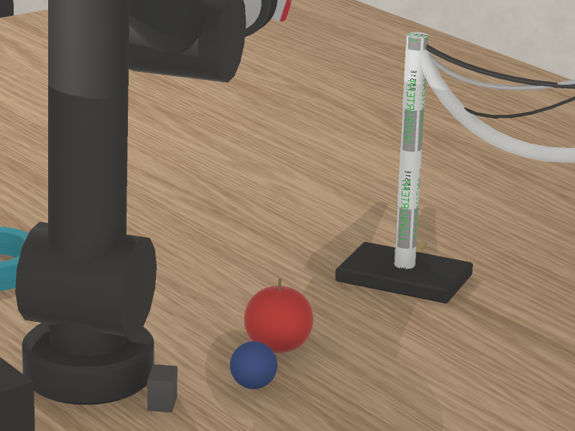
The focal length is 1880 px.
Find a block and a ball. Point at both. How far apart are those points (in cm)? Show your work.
Block: at (162, 388), depth ≈ 152.5 cm
Ball: at (253, 365), depth ≈ 155.1 cm
Gap across the image ≈ 7.5 cm
Depth gap = 155.1 - 152.5 = 2.6 cm
Straight-line distance = √(gap across the image² + depth gap²) = √(7.5² + 2.6²) = 7.9 cm
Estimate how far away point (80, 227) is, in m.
1.505
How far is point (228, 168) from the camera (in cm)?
204.5
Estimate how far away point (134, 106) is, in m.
2.223
